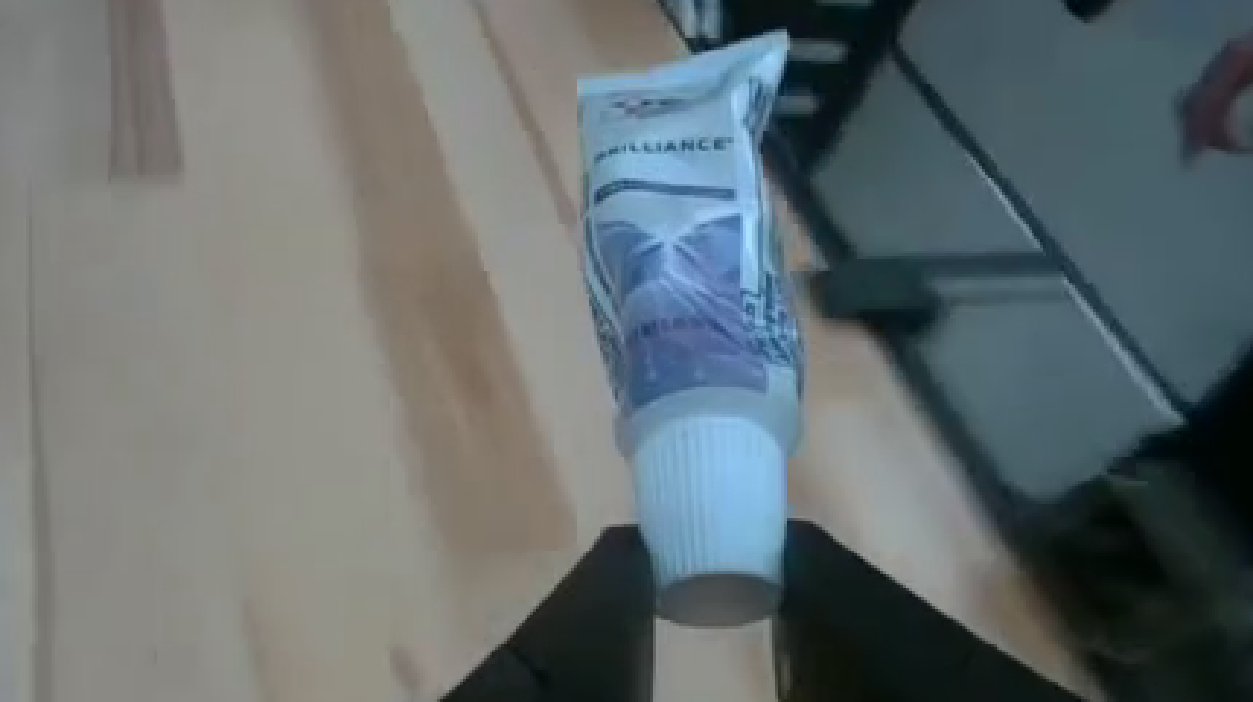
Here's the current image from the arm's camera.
The wooden table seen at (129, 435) is at a depth of 0.240 meters.
In reality, the small toothpaste tube is 0.023 meters wide.
From the lens, the small toothpaste tube is about 0.109 meters away.
